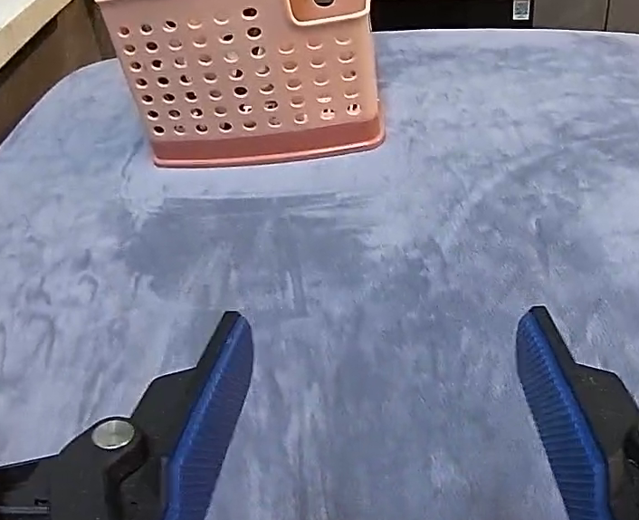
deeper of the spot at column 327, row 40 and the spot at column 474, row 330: The spot at column 327, row 40
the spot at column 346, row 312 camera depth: 12.1 inches
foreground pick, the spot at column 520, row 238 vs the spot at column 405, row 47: The spot at column 520, row 238
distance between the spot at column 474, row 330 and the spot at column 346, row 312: 2.8 inches
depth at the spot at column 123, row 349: 12.4 inches
